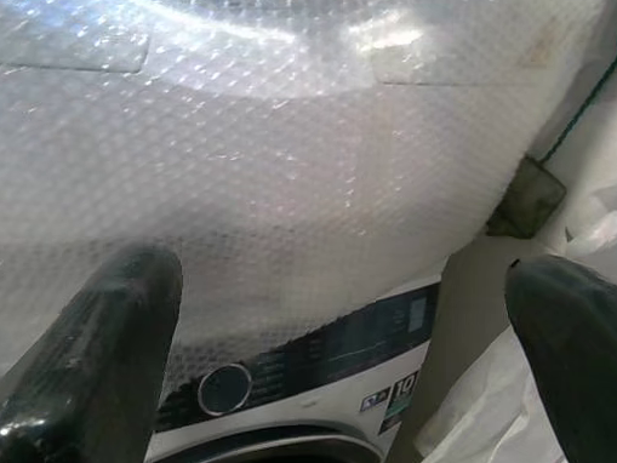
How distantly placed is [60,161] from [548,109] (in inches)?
14.64

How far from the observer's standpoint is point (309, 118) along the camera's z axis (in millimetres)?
297

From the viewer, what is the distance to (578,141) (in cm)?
52.4

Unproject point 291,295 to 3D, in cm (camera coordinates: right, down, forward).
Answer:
(-1.3, 4.9, 38.5)

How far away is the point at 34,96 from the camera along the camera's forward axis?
0.23 m

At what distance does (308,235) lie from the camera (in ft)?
1.14

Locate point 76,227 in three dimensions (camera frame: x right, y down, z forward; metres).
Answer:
(-0.129, -0.002, 0.272)

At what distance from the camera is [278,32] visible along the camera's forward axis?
0.27m

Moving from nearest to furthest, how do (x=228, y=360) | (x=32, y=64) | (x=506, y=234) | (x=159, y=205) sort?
(x=32, y=64) → (x=159, y=205) → (x=228, y=360) → (x=506, y=234)

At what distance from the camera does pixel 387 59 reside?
30.8 cm

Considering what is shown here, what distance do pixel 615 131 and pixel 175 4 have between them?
449mm

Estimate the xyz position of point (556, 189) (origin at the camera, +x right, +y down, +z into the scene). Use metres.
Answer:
(0.271, -0.046, 0.536)

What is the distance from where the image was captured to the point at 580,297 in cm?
7.9

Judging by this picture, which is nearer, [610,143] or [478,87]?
[478,87]

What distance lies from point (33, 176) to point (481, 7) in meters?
0.29

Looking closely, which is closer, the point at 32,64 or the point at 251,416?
the point at 32,64

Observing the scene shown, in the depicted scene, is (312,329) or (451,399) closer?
(312,329)

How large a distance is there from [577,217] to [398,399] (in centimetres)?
29.1

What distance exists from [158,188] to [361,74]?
0.14 meters

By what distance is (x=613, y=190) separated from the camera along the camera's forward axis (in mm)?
488

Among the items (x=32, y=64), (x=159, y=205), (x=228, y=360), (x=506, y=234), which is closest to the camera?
(x=32, y=64)

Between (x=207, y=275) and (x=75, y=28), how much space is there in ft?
0.56

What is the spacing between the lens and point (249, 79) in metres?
0.27
